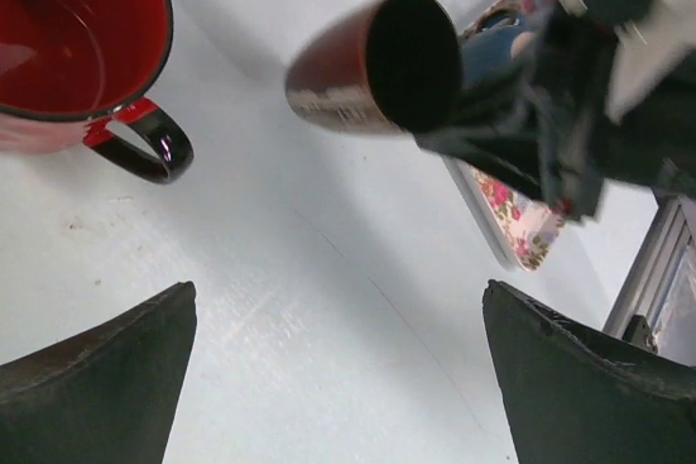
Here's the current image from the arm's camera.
### how much do we shift the wrist sideways to center the fingers on the glossy dark red-brown mug at (56, 14)
Answer in centimetres.
13.1 cm to the left.

### camera to the glossy dark red-brown mug at (56, 14) distance pls
Answer in centimetres.
Roughly 22.6 cm.

